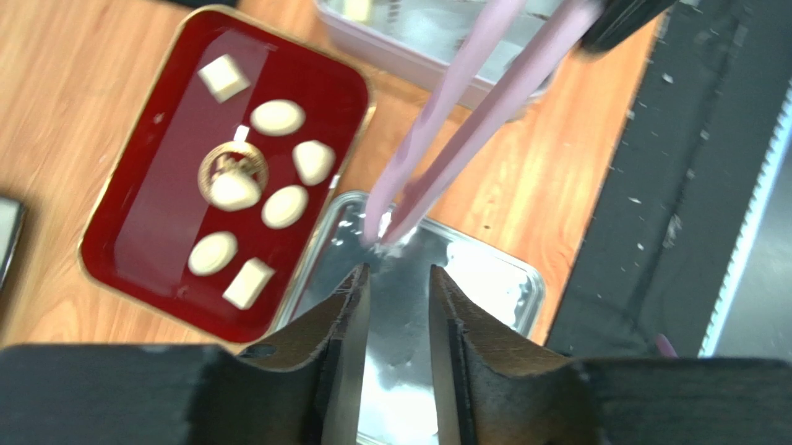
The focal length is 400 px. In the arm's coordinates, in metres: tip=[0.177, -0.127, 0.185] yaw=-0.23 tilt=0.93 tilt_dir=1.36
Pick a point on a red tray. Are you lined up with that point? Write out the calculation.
Red tray: at (152, 218)
Going straight down, the gripper lands at: (406, 262)
Error right in the image ~ -0.208 m
Error up in the image ~ 0.033 m
Image right, in the arm's axes = (cos(yaw), sin(yaw)) = (cos(-0.23), sin(-0.23)) = (0.974, -0.228)
Image up, in the arm's axes = (-sin(yaw), cos(yaw)) = (0.228, 0.974)
Move = error right * image right + error up * image up = -0.208 * (0.974, -0.228) + 0.033 * (0.228, 0.974) = (-0.195, 0.080) m
Target = tip + move = (0.177, -0.127) + (-0.195, 0.080) = (-0.018, -0.047) m
Length of the move = sqrt((-0.195)**2 + 0.080**2) = 0.211 m
Lined up (within 0.02 m)? 0.211 >= 0.02, so no
